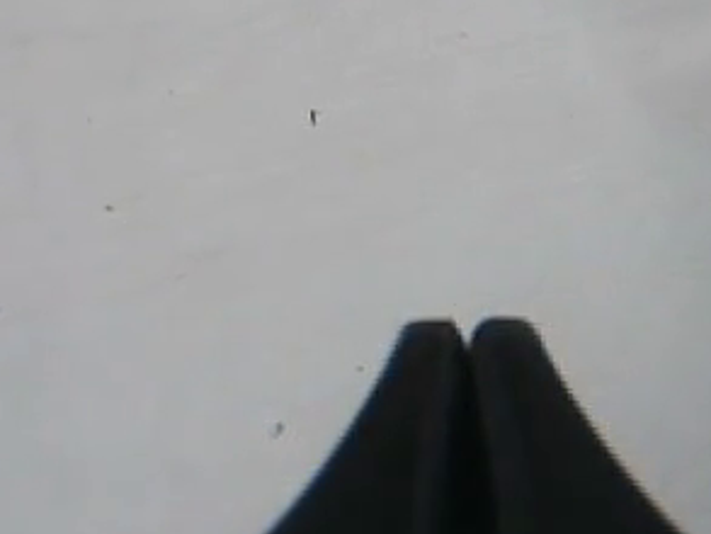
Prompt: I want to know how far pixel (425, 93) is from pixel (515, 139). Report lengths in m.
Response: about 0.025 m

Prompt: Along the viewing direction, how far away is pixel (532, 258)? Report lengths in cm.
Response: about 28.2 cm

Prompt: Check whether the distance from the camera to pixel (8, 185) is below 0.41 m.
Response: yep

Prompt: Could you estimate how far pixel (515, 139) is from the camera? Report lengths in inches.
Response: about 11.2 in

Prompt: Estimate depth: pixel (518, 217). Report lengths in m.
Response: about 0.283 m

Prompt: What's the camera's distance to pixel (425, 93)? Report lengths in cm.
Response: about 28.5 cm

